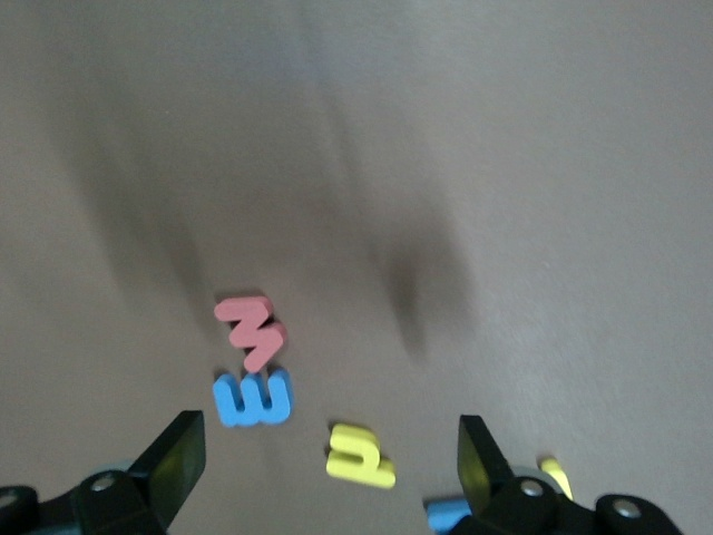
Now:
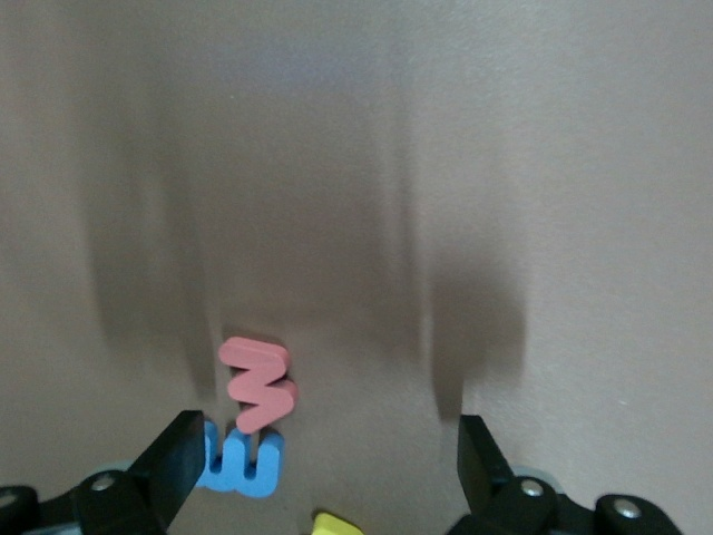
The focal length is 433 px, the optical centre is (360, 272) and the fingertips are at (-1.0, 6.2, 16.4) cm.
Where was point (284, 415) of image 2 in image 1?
[279, 350]
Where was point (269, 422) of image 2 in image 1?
[269, 358]
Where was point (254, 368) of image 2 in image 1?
[245, 317]
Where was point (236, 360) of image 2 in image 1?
[229, 315]
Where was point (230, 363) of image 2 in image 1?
[225, 319]
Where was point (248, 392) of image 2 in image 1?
[246, 339]
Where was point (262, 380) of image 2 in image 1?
[253, 326]
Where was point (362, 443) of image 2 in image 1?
[351, 364]
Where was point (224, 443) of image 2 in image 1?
[240, 384]
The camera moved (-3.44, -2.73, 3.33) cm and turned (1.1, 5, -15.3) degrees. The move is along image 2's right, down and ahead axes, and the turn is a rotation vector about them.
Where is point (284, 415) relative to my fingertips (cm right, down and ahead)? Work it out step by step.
In image 1: (279, 350)
Lens distortion: small
Without the rotation = (279, 350) rotated by (-1.1, -5, 15.3) degrees = (220, 330)
Disparity in y = 330 - 415 = -85 px
Pixels from centre = 330 - 272 = 58 px
Depth = (focal length · move down - pixels from centre · move ahead) / disparity = (433 · (-2.73) - 58 · 3.33) / (-85) = (-1182.09 - 193.14) / (-85) = -1375.23 / (-85) = 16.2 cm
Right of the camera = (x - centre x) · depth / focal length = (284 - 360) · 16.2 / 433 = -2.8 cm
Down from the camera = (y - centre y) · depth / focal length = (415 - 272) · 16.2 / 433 = 5.4 cm
From the fingertips = (right, down, depth) - fingertips = (-2.8, 5.4, 16.2) - (-1.0, 6.2, 16.4) = (-1.8, -0.8, -0.2) cm
Between the fingers? yes
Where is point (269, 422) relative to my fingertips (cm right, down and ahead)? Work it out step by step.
In image 1: (269, 358)
Lens distortion: small
Without the rotation = (269, 358) rotated by (-1.1, -5, 15.3) degrees = (207, 336)
Disparity in y = 336 - 422 = -86 px
Pixels from centre = 336 - 272 = 64 px
Depth = (focal length · move down - pixels from centre · move ahead) / disparity = (433 · (-2.73) - 64 · 3.33) / (-86) = (-1182.09 - 213.12) / (-86) = -1395.21 / (-86) = 16.2 cm
Right of the camera = (x - centre x) · depth / focal length = (269 - 360) · 16.2 / 433 = -3.4 cm
Down from the camera = (y - centre y) · depth / focal length = (422 - 272) · 16.2 / 433 = 5.6 cm
From the fingertips = (right, down, depth) - fingertips = (-3.4, 5.6, 16.2) - (-1.0, 6.2, 16.4) = (-2.4, -0.6, -0.2) cm
Between the fingers? maybe
